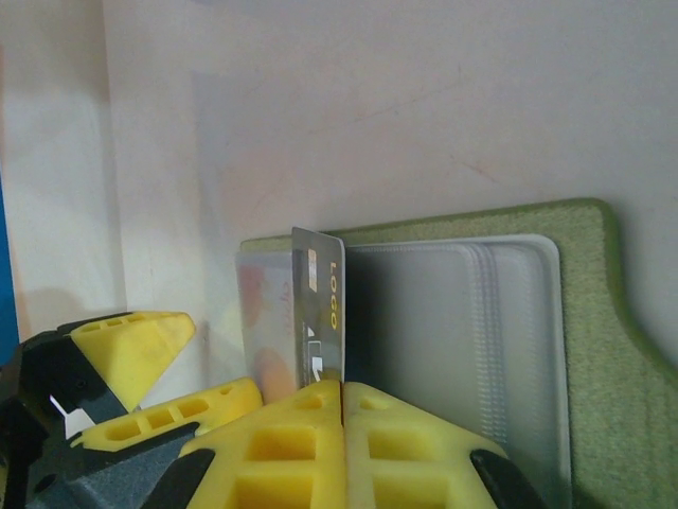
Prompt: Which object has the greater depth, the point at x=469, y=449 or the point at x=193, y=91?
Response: the point at x=193, y=91

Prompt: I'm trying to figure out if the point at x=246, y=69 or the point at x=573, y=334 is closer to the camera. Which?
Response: the point at x=573, y=334

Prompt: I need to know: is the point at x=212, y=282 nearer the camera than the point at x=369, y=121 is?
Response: no

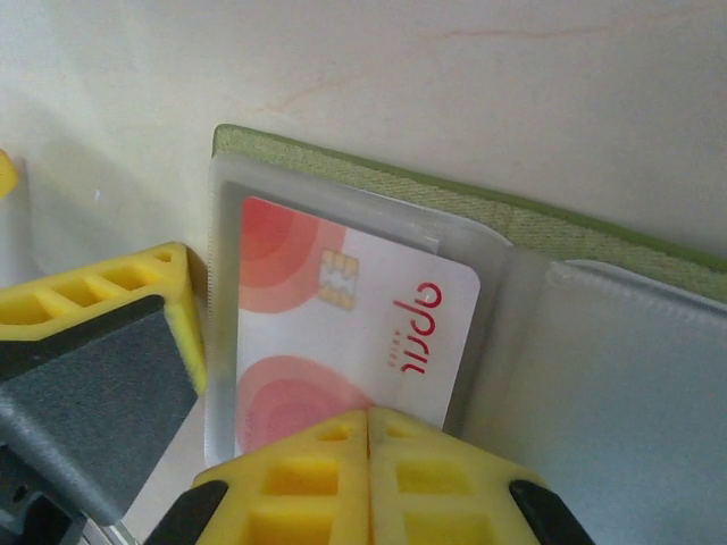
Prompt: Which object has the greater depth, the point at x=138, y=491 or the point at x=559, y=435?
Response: the point at x=138, y=491

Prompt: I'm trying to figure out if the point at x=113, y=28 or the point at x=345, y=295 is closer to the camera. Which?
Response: the point at x=345, y=295

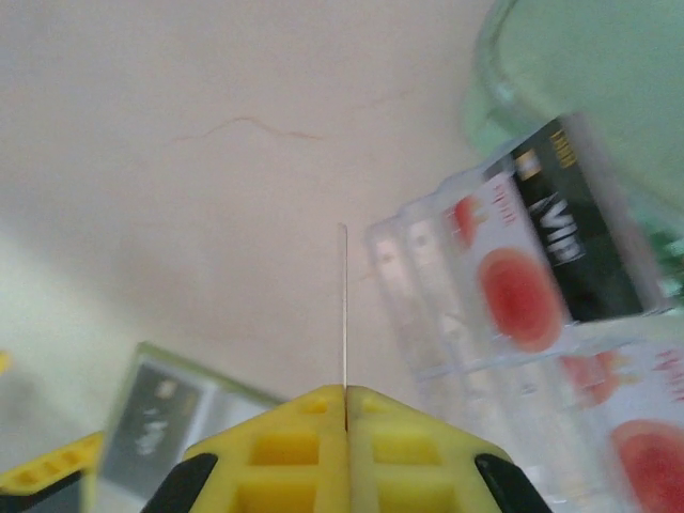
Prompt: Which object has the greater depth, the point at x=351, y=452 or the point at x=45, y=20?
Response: the point at x=45, y=20

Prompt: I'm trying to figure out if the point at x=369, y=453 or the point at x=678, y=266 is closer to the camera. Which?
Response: the point at x=369, y=453

